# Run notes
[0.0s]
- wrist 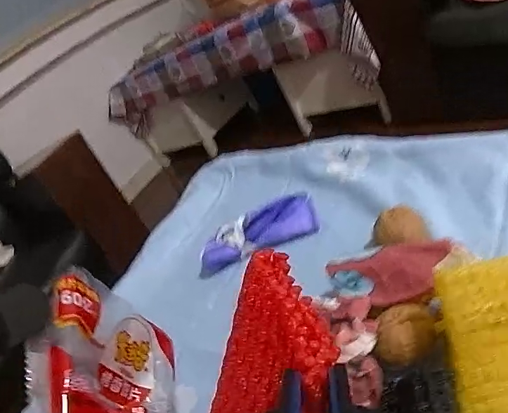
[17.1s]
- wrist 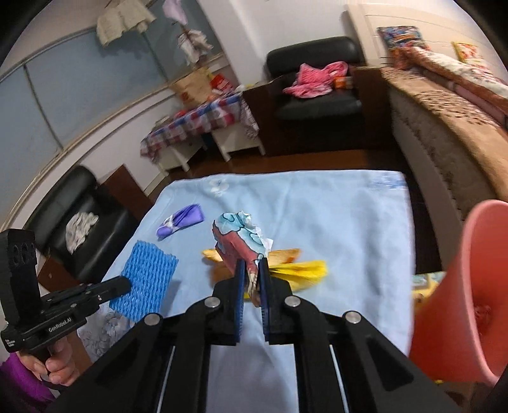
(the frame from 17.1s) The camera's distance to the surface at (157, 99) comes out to 70.6 in.
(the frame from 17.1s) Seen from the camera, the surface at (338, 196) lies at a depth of 9.9 in.
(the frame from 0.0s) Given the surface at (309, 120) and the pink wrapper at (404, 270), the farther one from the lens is the surface at (309, 120).
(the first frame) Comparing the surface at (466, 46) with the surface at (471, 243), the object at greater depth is the surface at (466, 46).
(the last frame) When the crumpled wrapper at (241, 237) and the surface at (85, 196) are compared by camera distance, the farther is the surface at (85, 196).
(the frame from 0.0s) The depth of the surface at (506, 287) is 6.1 in.
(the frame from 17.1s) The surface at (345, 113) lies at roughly 36.8 in from the camera.
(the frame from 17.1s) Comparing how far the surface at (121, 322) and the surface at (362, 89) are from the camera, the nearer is the surface at (121, 322).
